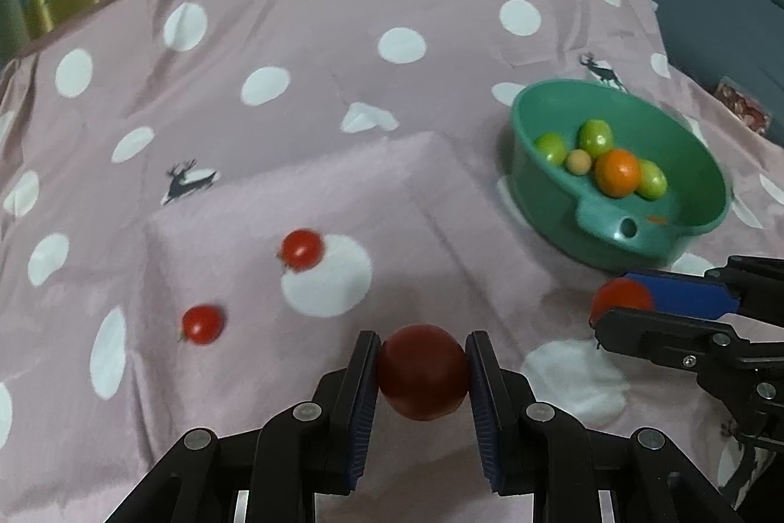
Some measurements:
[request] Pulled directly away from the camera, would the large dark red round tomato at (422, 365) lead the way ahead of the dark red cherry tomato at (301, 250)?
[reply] No.
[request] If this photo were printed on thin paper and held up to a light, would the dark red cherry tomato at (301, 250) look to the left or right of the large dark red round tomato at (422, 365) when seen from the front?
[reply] Left.
